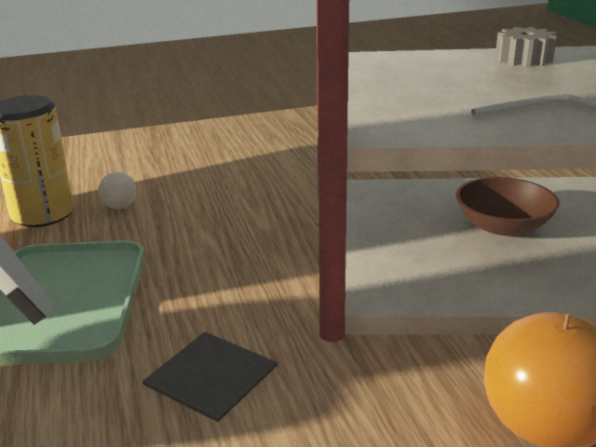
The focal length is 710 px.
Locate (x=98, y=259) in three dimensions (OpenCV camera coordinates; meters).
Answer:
(-0.186, 0.033, 0.655)

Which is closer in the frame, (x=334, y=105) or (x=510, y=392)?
(x=510, y=392)

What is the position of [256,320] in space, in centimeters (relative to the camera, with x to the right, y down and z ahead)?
(-3.3, 7.8, 57.1)

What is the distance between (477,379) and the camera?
50.6cm

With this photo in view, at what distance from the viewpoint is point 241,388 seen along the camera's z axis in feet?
1.624

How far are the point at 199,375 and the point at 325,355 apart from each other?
0.095 m

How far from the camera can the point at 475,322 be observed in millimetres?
545

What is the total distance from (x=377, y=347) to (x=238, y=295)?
0.433 feet

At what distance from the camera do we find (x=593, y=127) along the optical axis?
0.505m

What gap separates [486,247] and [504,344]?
20.7cm

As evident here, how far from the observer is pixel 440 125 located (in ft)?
1.690

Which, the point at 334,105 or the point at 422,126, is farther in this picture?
the point at 422,126

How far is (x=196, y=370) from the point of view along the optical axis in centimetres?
51.3

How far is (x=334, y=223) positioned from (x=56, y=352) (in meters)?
0.229

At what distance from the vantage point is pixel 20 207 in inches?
27.78

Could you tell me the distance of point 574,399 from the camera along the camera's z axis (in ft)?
1.328
